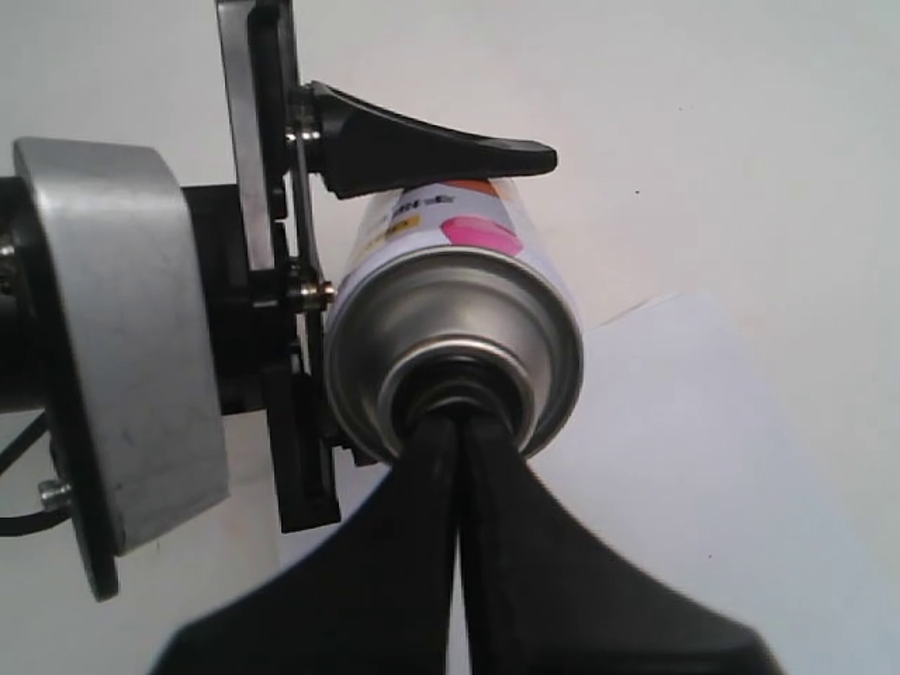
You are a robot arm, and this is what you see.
Q1. In the gripper's own coordinates, how far up or down is the spray can from its approach axis?
A1. 23 millimetres up in the wrist view.

Q2. Measured only along the gripper's pointing direction, how far away from the fingertips is the spray can?
A2. Roughly 36 millimetres.

